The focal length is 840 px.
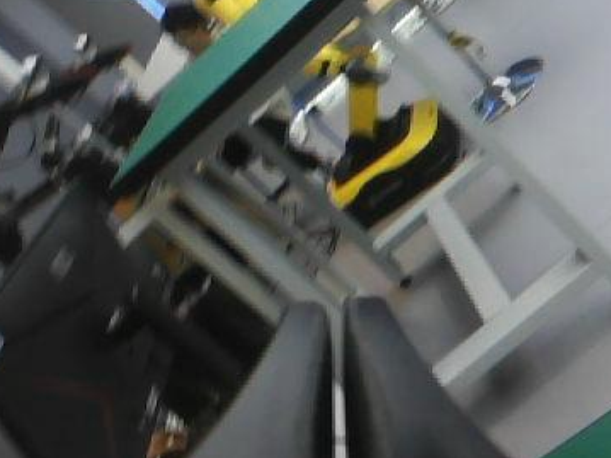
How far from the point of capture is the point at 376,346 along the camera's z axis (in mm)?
102

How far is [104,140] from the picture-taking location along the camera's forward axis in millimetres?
1351

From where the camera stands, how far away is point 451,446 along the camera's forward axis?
81 millimetres

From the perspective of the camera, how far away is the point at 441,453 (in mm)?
80

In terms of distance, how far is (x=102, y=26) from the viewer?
3.190m

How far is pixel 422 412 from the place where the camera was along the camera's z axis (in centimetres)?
8.7

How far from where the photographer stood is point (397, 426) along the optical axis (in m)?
0.085

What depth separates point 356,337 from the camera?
0.343ft

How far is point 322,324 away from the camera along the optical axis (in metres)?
0.109
